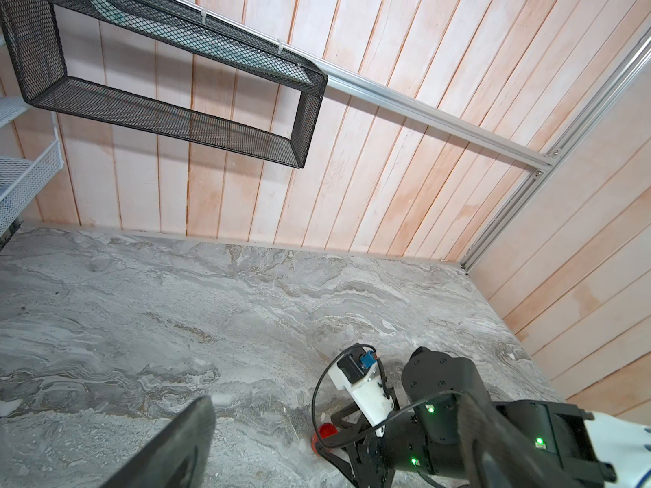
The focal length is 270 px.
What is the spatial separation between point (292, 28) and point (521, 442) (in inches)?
21.32

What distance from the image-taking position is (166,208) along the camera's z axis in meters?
0.56

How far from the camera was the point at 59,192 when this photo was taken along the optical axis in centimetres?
49.3

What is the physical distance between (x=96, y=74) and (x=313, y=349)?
52.1 centimetres

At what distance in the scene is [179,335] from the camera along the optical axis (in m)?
0.45

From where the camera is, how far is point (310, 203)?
65.0 centimetres

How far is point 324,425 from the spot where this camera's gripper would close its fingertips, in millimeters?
344

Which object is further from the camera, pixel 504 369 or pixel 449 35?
pixel 504 369

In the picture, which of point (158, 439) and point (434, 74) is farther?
point (434, 74)

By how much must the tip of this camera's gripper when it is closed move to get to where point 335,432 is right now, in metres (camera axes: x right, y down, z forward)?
(0.010, 0.192, 0.279)

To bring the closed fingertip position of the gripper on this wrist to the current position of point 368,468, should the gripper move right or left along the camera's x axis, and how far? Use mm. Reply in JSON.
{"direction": "right", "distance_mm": 42}

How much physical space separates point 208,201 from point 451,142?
1.850ft

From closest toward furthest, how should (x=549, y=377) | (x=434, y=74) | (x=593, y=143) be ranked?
(x=434, y=74) → (x=593, y=143) → (x=549, y=377)

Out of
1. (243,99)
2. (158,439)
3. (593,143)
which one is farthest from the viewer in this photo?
(593,143)

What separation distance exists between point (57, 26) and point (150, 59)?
0.10 metres

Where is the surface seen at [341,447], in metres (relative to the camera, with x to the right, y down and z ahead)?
(0.021, 0.243, 0.342)

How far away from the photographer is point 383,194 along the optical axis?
26.93 inches

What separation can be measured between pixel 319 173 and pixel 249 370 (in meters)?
0.39

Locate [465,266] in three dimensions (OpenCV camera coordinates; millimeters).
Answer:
(482, 73, 918)

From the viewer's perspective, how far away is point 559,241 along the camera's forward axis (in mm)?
695

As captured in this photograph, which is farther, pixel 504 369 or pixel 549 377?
pixel 549 377

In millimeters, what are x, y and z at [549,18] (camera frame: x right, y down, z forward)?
(429, -405, 515)

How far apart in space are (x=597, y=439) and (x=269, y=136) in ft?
1.73

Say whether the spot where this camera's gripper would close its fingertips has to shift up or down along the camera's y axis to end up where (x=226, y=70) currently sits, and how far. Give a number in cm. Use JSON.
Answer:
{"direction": "up", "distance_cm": 31.9}

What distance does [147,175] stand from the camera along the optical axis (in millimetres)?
517

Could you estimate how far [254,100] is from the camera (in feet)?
1.63

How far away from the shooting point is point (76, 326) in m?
0.41
